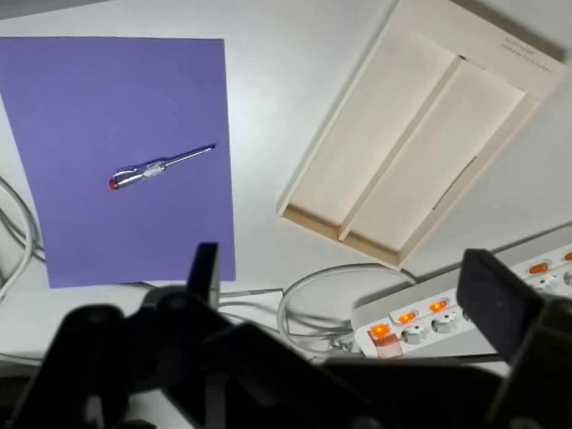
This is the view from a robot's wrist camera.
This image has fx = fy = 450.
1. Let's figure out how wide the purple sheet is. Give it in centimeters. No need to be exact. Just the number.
26
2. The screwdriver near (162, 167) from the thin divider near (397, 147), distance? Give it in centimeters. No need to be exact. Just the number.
28
